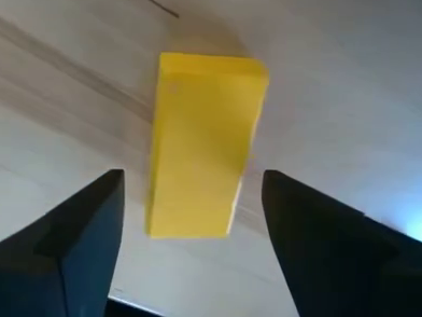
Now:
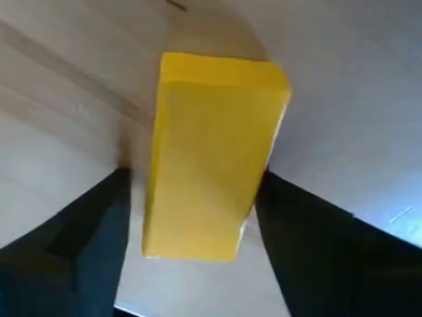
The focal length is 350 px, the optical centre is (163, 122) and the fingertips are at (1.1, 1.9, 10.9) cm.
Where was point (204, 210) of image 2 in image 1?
[200, 185]
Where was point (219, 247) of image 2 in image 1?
[213, 224]
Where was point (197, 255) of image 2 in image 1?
[194, 233]
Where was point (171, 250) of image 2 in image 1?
[171, 230]
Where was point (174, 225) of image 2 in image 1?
[174, 206]
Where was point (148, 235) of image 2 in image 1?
[151, 217]
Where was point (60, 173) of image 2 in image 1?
[65, 168]
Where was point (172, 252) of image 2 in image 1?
[172, 232]
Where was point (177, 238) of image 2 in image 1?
[176, 218]
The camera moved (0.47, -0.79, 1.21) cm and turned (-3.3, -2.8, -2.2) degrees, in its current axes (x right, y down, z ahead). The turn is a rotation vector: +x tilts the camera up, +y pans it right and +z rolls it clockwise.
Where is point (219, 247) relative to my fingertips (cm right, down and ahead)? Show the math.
Match in image 1: (213, 224)
Lens distortion: small
Without the rotation = (213, 224) rotated by (3.3, 2.8, 2.2) degrees = (226, 205)
Parallax in y = 205 - 247 = -42 px
Pixels from centre = 205 - 122 = 83 px
Depth = (focal length · move down - pixels from centre · move ahead) / parallax = (350 · (-0.79) - 83 · 1.21) / (-42) = (-276.5 - 100.43) / (-42) = -376.93 / (-42) = 9.0 cm
Right of the camera = (x - centre x) · depth / focal length = (219 - 163) · 9.0 / 350 = 1.4 cm
Down from the camera = (y - centre y) · depth / focal length = (247 - 122) · 9.0 / 350 = 3.2 cm
From the fingertips = (right, down, depth) - fingertips = (1.4, 3.2, 9.0) - (1.1, 1.9, 10.9) = (0.3, 1.3, -1.9) cm
Between the fingers? yes
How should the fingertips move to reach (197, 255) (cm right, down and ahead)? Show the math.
Match in image 1: (194, 233)
Lens distortion: small
Without the rotation = (194, 233) rotated by (3.3, 2.8, 2.2) degrees = (207, 213)
Parallax in y = 213 - 255 = -42 px
Pixels from centre = 213 - 122 = 91 px
Depth = (focal length · move down - pixels from centre · move ahead) / parallax = (350 · (-0.79) - 91 · 1.21) / (-42) = (-276.5 - 110.11) / (-42) = -386.61 / (-42) = 9.2 cm
Right of the camera = (x - centre x) · depth / focal length = (197 - 163) · 9.2 / 350 = 0.9 cm
Down from the camera = (y - centre y) · depth / focal length = (255 - 122) · 9.2 / 350 = 3.5 cm
From the fingertips = (right, down, depth) - fingertips = (0.9, 3.5, 9.2) - (1.1, 1.9, 10.9) = (-0.2, 1.6, -1.7) cm
Between the fingers? yes
